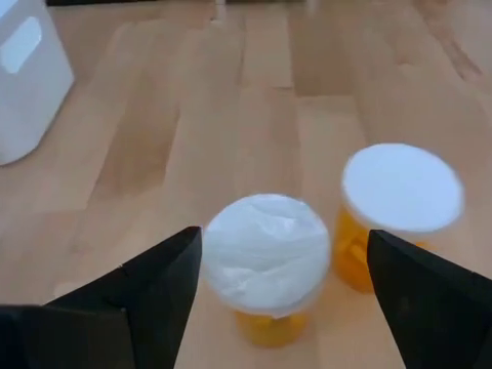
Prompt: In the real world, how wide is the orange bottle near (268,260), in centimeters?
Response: Around 3.9 cm, I'd say.

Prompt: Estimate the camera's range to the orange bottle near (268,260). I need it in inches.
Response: Around 4.1 in.

